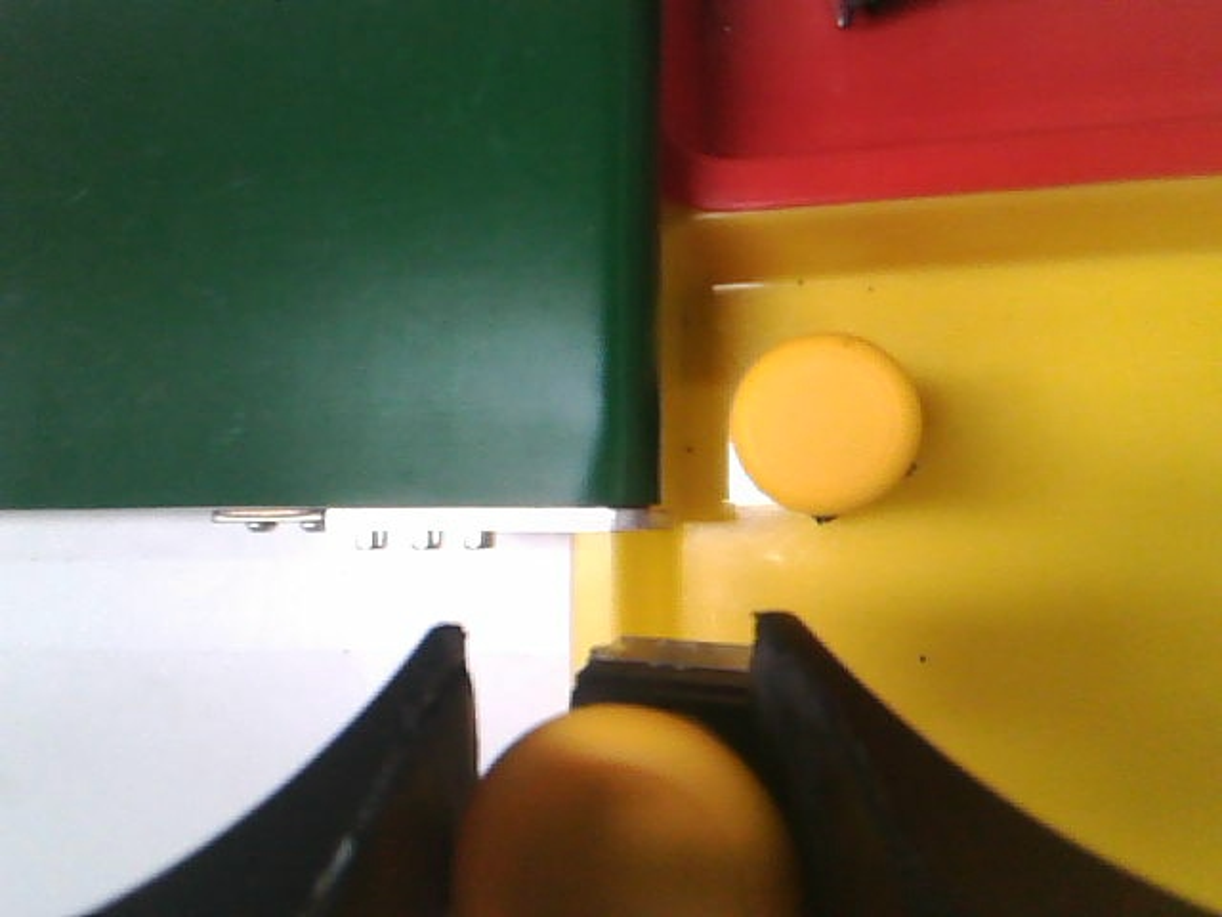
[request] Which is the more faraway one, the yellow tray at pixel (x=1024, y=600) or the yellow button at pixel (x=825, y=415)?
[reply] The yellow tray is further away.
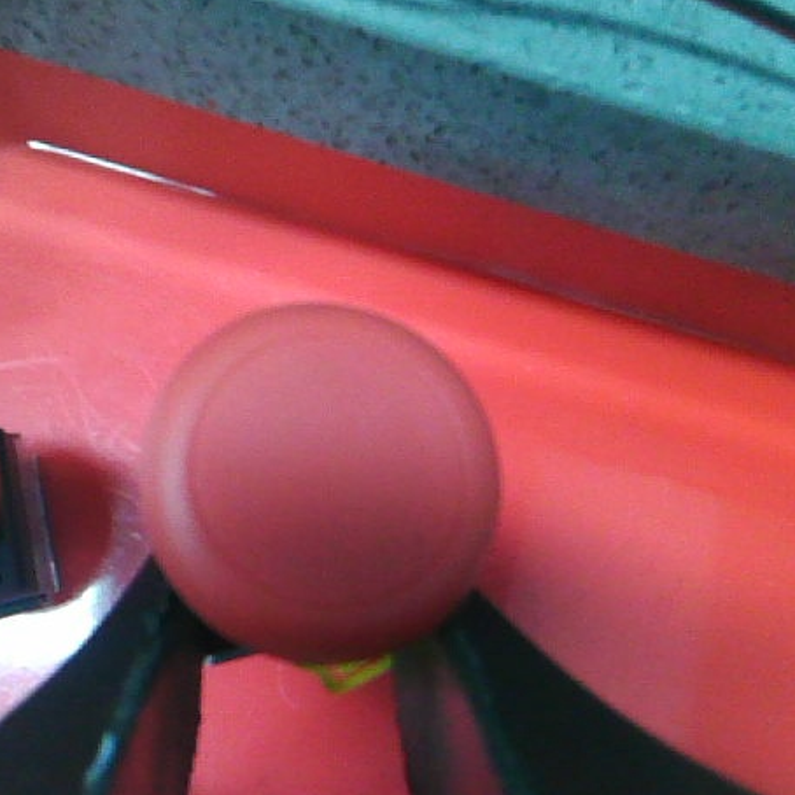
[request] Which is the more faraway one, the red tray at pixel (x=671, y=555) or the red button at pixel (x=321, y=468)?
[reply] The red tray is further away.
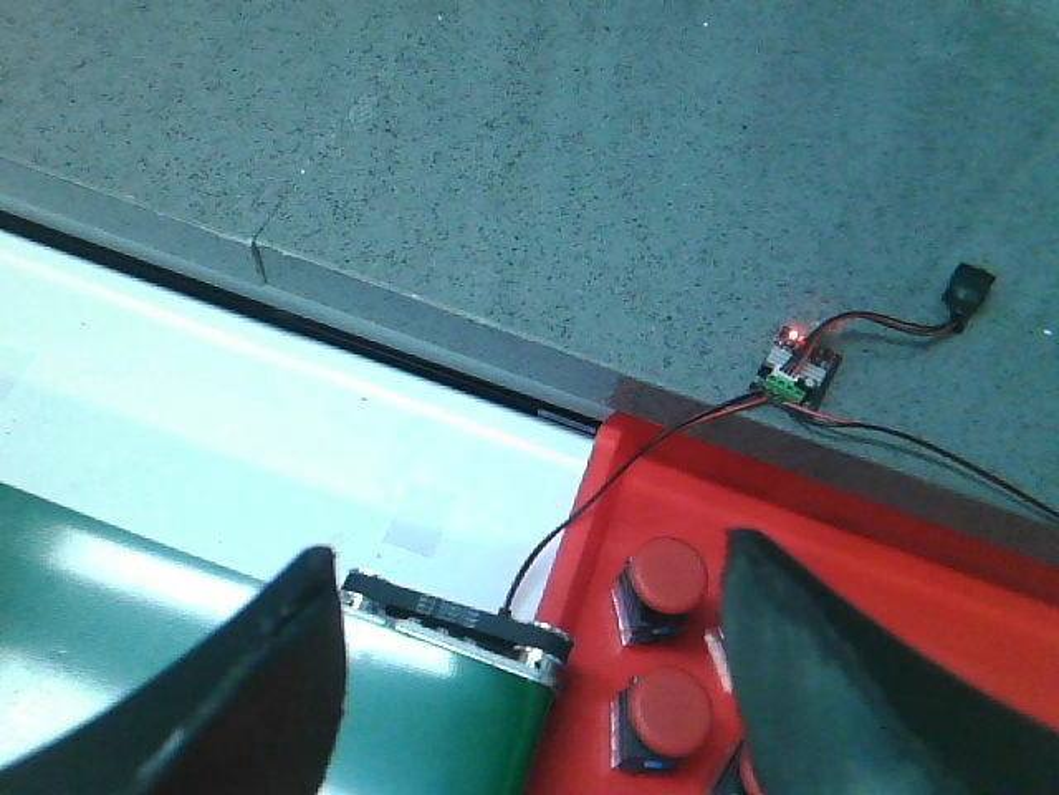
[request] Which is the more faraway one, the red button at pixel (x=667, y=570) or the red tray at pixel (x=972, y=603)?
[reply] The red tray is further away.
